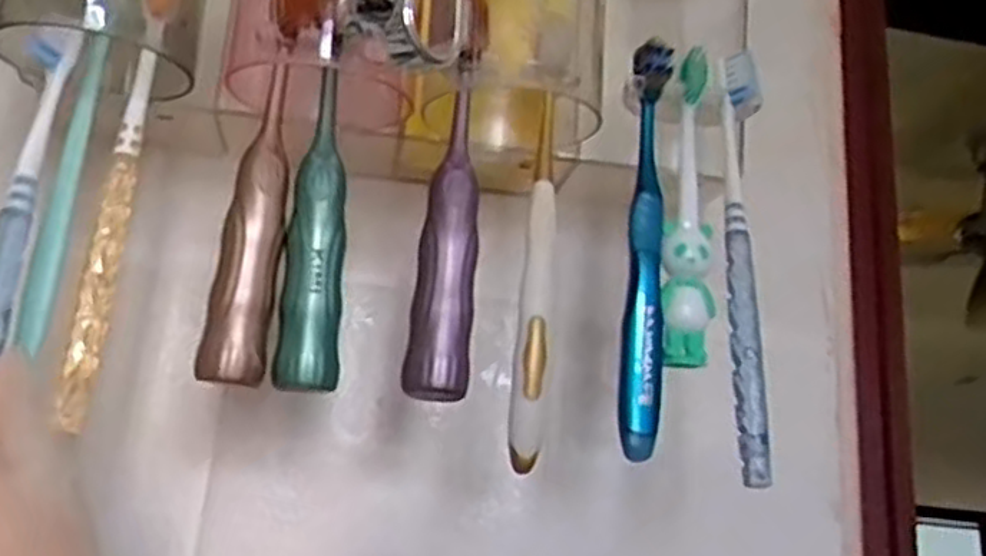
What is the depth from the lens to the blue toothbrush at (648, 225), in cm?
37.3
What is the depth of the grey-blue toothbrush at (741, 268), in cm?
37.7
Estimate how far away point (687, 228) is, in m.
0.371
